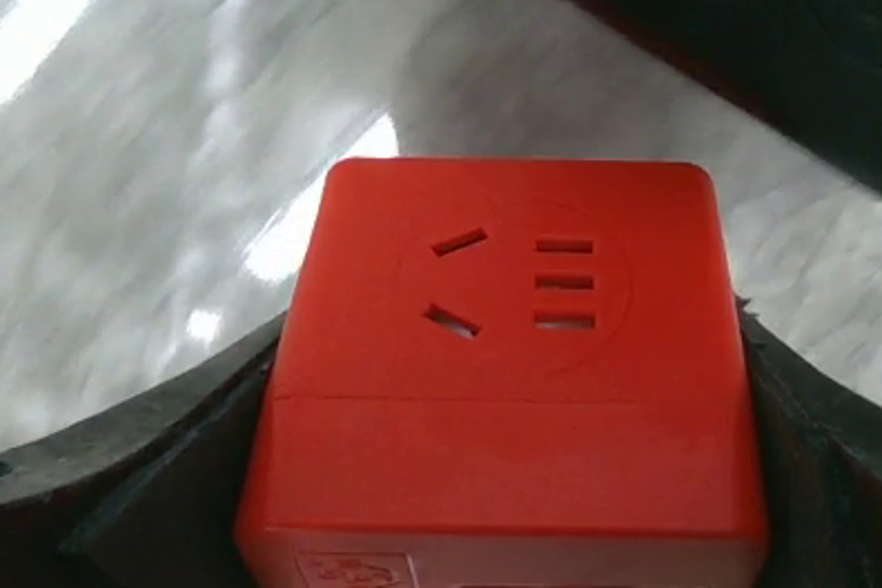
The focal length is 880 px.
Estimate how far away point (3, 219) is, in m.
0.182
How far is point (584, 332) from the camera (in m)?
0.111
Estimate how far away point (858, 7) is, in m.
0.097
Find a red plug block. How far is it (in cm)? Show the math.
Pixel: (504, 504)
Opposite edges: (261, 425), (753, 434)
Apparent size = √((753 - 261)² + (434 - 425)²) = 492 px
True size ≈ 5.8 cm
Distance = focal length · true size / apparent size = 880 · 5.8 / 492 = 10.4 cm
